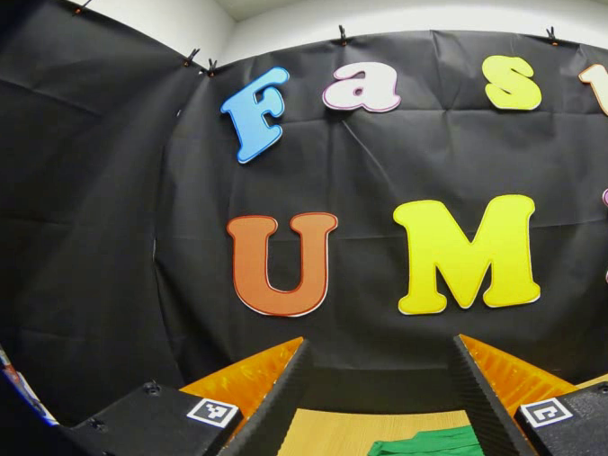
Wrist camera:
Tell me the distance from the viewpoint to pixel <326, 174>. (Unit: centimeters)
Pixel <326, 174> sits about 71.9 cm away.

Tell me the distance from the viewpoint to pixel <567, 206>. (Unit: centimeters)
Pixel <567, 206> sits about 45.8 cm away.

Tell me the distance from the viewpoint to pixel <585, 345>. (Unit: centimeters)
Pixel <585, 345> sits about 38.8 cm away.

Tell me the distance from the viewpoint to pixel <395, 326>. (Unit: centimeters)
Pixel <395, 326> sits about 57.4 cm away.

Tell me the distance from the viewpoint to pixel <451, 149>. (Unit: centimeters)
Pixel <451, 149> sits about 60.3 cm away.

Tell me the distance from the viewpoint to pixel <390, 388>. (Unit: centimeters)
Pixel <390, 388> sits about 55.7 cm away.

